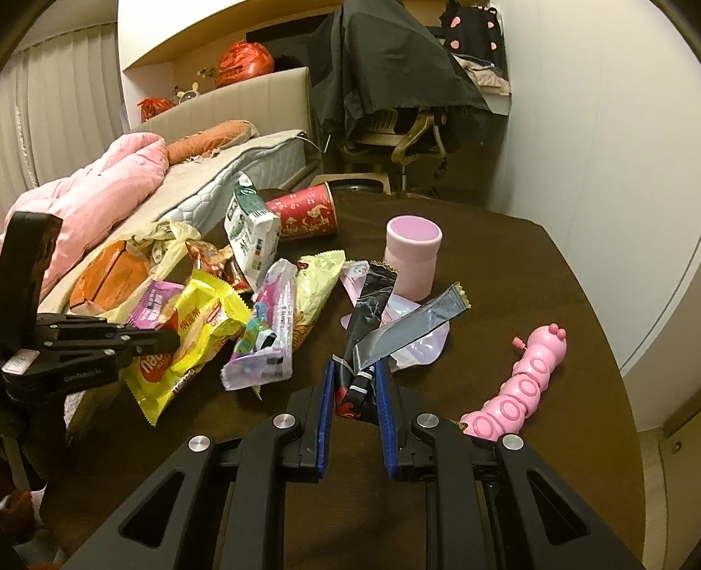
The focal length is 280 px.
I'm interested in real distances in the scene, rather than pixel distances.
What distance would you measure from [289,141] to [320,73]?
325 mm

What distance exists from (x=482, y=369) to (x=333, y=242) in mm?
225

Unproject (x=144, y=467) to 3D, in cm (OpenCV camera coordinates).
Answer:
(-15.4, 13.2, 13.0)

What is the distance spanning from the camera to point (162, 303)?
0.23 metres

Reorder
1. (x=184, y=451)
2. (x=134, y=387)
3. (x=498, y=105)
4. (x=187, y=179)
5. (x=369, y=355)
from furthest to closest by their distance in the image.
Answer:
(x=498, y=105) > (x=187, y=179) > (x=134, y=387) > (x=369, y=355) > (x=184, y=451)

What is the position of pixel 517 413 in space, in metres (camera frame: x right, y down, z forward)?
(0.110, 0.083, 0.146)

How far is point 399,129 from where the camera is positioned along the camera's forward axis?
38.79 inches

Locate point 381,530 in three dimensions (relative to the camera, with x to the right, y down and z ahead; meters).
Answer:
(0.017, 0.141, 0.114)

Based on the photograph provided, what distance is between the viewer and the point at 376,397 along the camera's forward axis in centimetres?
10.5

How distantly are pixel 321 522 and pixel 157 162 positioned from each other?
1238 millimetres

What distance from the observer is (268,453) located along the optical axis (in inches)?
2.38

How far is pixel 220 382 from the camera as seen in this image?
0.19 metres

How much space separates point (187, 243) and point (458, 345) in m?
0.29

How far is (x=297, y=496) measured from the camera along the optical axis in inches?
5.19

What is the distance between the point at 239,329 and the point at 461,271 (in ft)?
0.79

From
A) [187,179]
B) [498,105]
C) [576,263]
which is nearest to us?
[576,263]

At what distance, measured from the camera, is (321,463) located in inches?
2.48

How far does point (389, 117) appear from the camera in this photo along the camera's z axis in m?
0.97

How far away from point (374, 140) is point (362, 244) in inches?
34.93

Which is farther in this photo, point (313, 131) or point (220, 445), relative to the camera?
point (313, 131)

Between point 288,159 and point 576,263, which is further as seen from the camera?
point 288,159

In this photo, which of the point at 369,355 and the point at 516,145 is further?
the point at 516,145

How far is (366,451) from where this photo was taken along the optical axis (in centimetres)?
15.6
